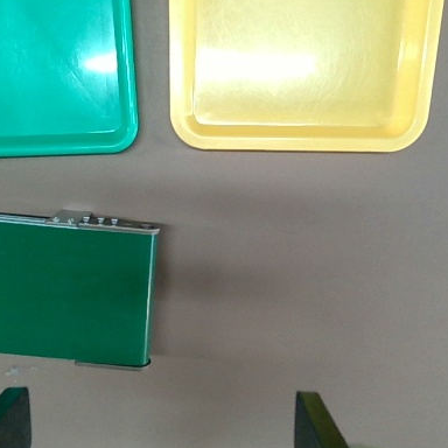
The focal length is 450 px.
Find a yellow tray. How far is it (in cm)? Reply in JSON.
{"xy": [301, 51], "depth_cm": 47.2}
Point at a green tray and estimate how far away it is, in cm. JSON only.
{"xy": [11, 46], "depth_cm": 48.0}
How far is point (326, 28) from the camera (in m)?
0.465
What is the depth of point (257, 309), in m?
0.550
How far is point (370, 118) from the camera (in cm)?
48.8
